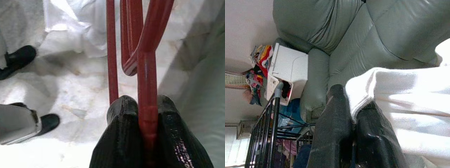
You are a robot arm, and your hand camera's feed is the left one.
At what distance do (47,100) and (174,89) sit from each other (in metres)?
0.549

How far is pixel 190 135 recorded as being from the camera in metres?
0.061

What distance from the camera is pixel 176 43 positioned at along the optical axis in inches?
35.69

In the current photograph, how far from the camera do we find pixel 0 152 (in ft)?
2.425

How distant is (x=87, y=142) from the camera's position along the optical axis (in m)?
0.757

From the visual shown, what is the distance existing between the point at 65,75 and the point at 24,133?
1.323ft

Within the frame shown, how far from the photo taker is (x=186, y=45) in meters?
0.907

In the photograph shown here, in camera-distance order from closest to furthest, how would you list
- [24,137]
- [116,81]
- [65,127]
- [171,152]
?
1. [171,152]
2. [116,81]
3. [24,137]
4. [65,127]

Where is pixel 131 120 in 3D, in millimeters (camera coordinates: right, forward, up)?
(7, 68, -13)

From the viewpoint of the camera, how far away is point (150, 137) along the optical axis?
0.214ft

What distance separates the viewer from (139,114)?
0.068 m

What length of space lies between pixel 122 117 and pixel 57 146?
75.5 cm

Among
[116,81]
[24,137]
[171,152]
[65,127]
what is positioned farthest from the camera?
[65,127]

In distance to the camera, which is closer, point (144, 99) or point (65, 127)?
point (144, 99)

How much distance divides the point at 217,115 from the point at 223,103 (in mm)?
34

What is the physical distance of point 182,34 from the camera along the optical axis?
3.002ft

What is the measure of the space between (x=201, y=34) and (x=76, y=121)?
711 millimetres

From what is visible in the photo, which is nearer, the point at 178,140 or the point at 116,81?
the point at 178,140

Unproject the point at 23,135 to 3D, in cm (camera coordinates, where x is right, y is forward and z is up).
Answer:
(-19.0, 42.7, -11.1)

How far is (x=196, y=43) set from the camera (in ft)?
2.987

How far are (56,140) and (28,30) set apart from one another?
1.511 feet

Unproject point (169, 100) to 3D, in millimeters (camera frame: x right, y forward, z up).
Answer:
(23, 78, -7)

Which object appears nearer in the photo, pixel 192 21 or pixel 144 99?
pixel 144 99
